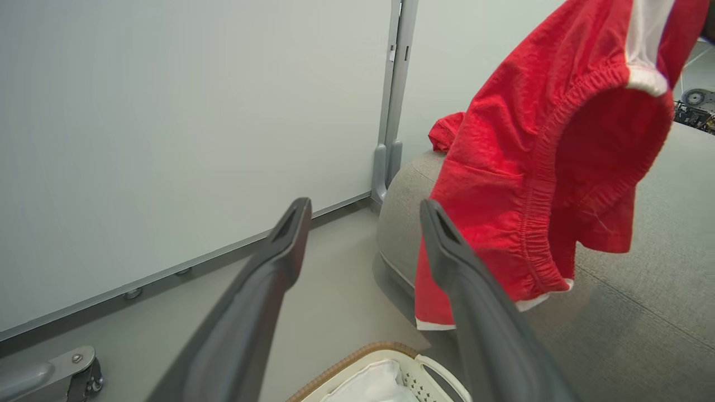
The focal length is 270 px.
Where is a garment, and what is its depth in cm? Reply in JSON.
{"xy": [570, 193], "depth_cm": 21.0}
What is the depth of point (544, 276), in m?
0.195
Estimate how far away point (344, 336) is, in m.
0.555
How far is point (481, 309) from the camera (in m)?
0.063
